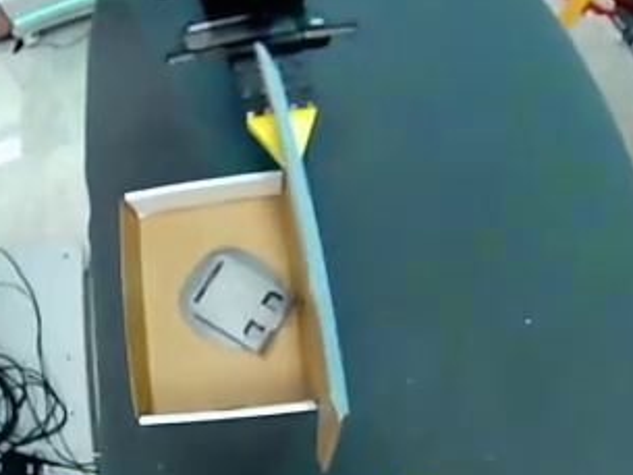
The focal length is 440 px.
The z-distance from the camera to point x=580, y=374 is 39 centimeters.
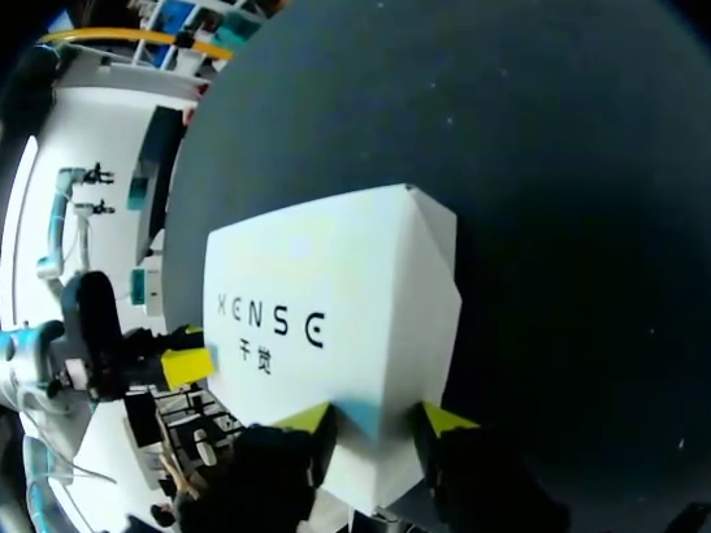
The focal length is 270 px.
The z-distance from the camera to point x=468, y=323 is 11 centimeters.
